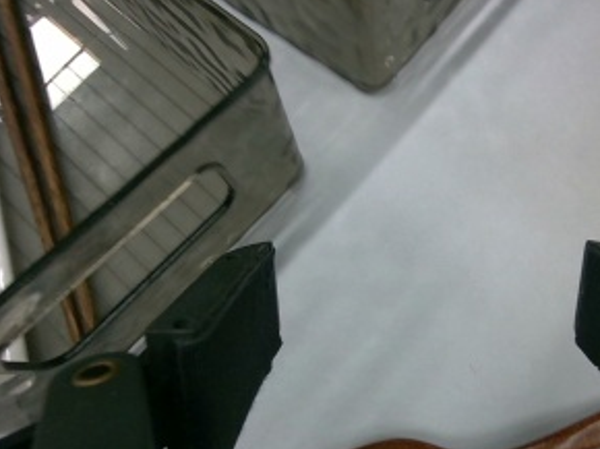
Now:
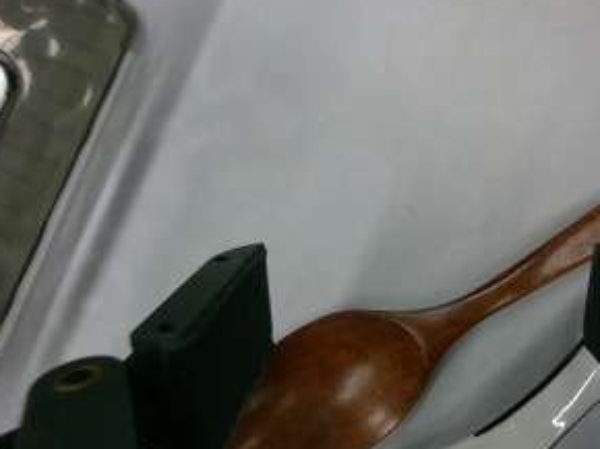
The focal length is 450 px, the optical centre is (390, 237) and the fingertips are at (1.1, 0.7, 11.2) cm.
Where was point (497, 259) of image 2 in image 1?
[534, 426]
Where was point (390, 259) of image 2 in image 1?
[450, 404]
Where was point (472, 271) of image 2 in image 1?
[513, 431]
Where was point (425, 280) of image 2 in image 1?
[475, 428]
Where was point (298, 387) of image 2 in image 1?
out of view
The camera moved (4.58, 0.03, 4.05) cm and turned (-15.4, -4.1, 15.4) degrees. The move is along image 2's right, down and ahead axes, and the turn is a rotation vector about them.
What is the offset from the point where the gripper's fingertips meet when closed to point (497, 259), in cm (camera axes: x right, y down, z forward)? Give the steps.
In image 1: (534, 426)
Lens distortion: small
Corrected for the turn = (534, 426) rotated by (15.4, 4.1, -15.4) degrees = (588, 253)
Parallax in x = 588 - 497 = 91 px
Pixels from centre = 588 - 390 = 198 px
Depth = (focal length · move right - pixels from centre · move ahead) / parallax = (450 · 4.58 - 198 · 4.05) / 91 = (2061 - 801.9) / 91 = 1259.1 / 91 = 13.8 cm
Right of the camera = (x - centre x) · depth / focal length = (497 - 390) · 13.8 / 450 = 3.3 cm
Down from the camera = (y - centre y) · depth / focal length = (259 - 237) · 13.8 / 450 = 0.7 cm
From the fingertips = (right, down, depth) - fingertips = (3.3, 0.7, 13.8) - (1.1, 0.7, 11.2) = (2.2, 0.0, 2.6) cm
Between the fingers? no
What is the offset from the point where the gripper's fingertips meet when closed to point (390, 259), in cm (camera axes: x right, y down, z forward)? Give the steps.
In image 1: (450, 404)
Lens distortion: small
Corrected for the turn = (450, 404) rotated by (15.4, 4.1, -15.4) degrees = (504, 254)
Parallax in x = 504 - 390 = 114 px
Pixels from centre = 504 - 390 = 114 px
Depth = (focal length · move right - pixels from centre · move ahead) / parallax = (450 · 4.58 - 114 · 4.05) / 114 = (2061 - 461.7) / 114 = 1599.3 / 114 = 14.0 cm
Right of the camera = (x - centre x) · depth / focal length = (390 - 390) · 14.0 / 450 = 0.0 cm
Down from the camera = (y - centre y) · depth / focal length = (259 - 237) · 14.0 / 450 = 0.7 cm
From the fingertips = (right, down, depth) - fingertips = (0.0, 0.7, 14.0) - (1.1, 0.7, 11.2) = (-1.1, 0.0, 2.8) cm
Between the fingers? no
